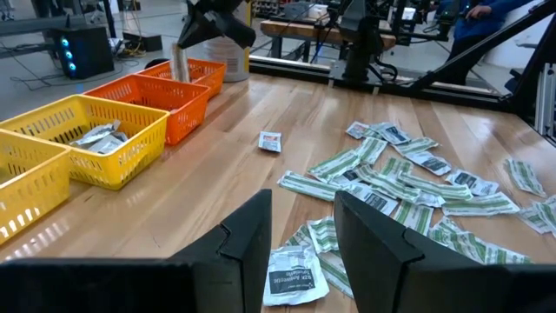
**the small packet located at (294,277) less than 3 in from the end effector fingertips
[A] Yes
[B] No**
[B]

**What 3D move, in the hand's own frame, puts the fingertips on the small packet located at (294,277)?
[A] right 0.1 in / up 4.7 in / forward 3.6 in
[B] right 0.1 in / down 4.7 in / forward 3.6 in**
[B]

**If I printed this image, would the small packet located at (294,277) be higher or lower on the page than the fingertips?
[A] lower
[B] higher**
[A]

